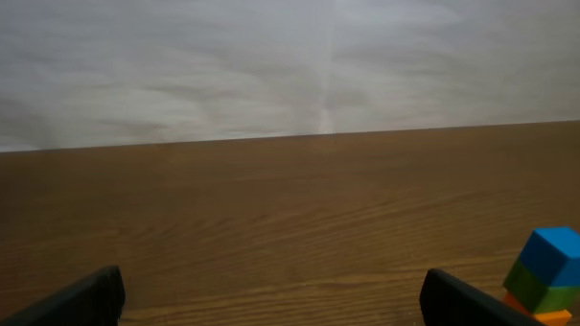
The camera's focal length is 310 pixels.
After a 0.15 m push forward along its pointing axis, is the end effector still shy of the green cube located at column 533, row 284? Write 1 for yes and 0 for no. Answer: 0
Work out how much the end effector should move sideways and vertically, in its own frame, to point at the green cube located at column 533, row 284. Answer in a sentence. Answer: The gripper should go 0.181 m to the right and 0.093 m down.
